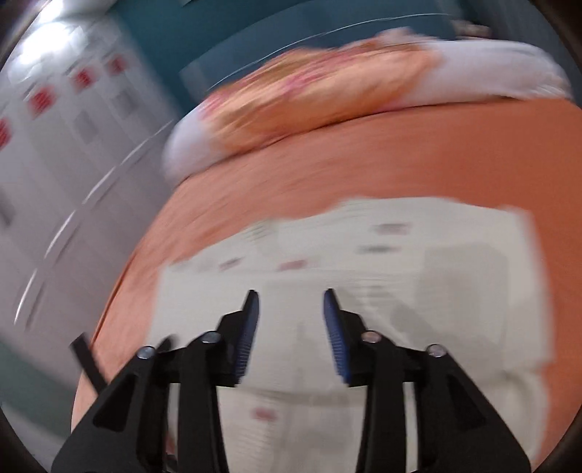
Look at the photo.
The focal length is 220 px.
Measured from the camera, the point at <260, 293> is 26.4 cm away.
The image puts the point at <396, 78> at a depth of 39.8 cm.
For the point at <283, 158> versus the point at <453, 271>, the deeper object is the point at <283, 158>.
